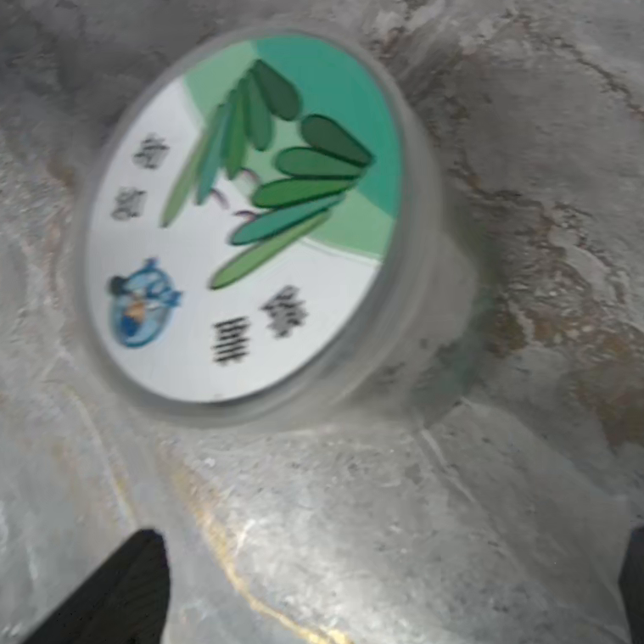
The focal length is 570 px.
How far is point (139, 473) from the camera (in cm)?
20.5
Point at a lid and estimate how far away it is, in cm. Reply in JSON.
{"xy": [243, 202], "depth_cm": 11.8}
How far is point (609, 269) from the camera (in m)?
0.176
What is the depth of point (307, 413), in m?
0.109
